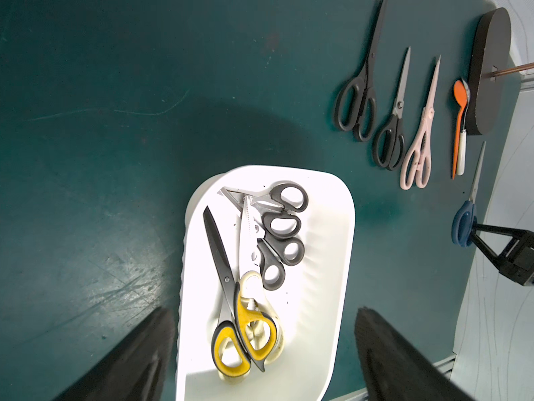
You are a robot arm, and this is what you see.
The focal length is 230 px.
In a left-right mirrored copy of the photo, which side of the blue scissors located at column 464, row 222 is the yellow scissors located at column 246, row 326 on, left or right?
A. left B. right
B

To help someone find the yellow scissors located at column 246, row 326, should I tell them to look left of the blue scissors located at column 464, row 222 in the image?
A. no B. yes
B

Moving straight at a fixed speed, which of the blue scissors located at column 464, row 222 or the yellow scissors located at column 246, row 326 would take the camera more seconds to touch?
A. the blue scissors B. the yellow scissors
A

Turn the image upside down: which of the yellow scissors located at column 246, row 326 or the blue scissors located at column 464, row 222 would now appear lower?
A. the yellow scissors B. the blue scissors
B

